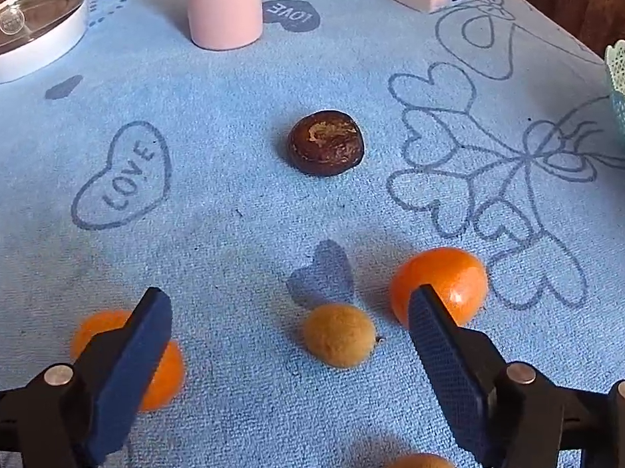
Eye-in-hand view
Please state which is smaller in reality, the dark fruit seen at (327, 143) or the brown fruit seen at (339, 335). brown fruit
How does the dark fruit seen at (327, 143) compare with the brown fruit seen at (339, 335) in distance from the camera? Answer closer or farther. farther
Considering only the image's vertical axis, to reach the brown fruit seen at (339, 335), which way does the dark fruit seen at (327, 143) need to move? down
